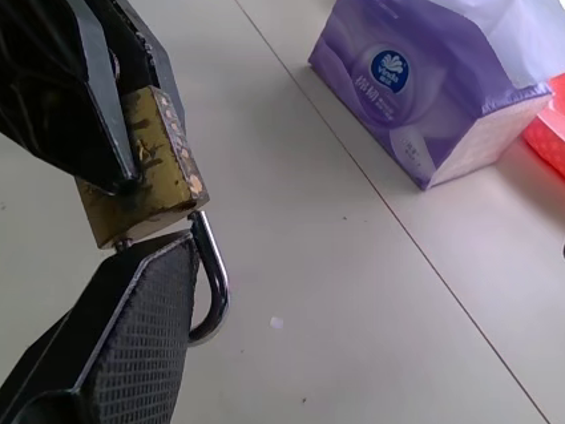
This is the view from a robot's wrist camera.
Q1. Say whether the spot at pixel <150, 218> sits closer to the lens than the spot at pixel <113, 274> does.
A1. No.

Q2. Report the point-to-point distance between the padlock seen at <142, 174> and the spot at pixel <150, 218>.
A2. Around 0.010 m.

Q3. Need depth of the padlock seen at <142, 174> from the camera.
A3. Around 0.110 m.

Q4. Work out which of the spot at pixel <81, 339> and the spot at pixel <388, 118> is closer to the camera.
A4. The spot at pixel <81, 339>.

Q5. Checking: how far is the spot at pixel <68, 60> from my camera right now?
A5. Around 0.098 m.

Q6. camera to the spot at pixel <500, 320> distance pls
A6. Around 0.281 m.

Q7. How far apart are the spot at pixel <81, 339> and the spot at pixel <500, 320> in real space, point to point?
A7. Around 0.263 m.

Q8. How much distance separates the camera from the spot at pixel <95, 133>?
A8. Around 0.101 m.

